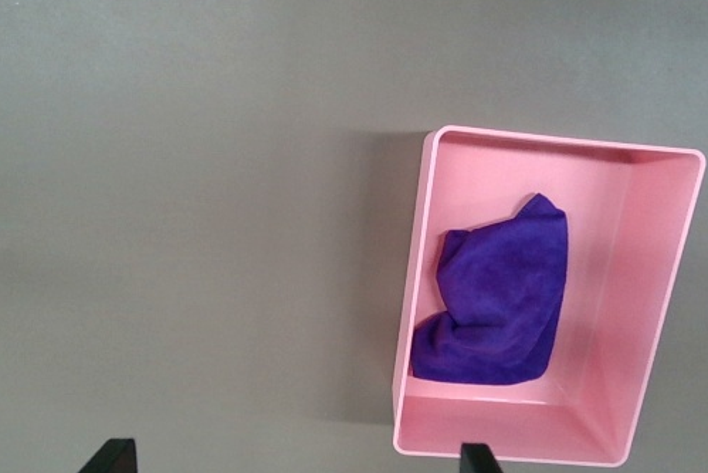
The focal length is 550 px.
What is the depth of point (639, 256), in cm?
55.2
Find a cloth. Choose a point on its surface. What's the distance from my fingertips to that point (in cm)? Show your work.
Where the fingertips would meet: pixel (303, 453), depth ≈ 16.4 cm
Cloth: pixel (501, 272), depth ≈ 57.3 cm
Ahead = object depth - fingertip depth = 57.3 - 16.4 = 40.9 cm
Right of the fingertips ≈ 18.0 cm
Down from the fingertips ≈ -4.1 cm
Distance = √(ahead² + right² + down²) = √(40.9² + 18.0² + (-4.1)²) = 44.9 cm
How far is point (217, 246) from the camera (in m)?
0.59
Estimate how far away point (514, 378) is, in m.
0.62
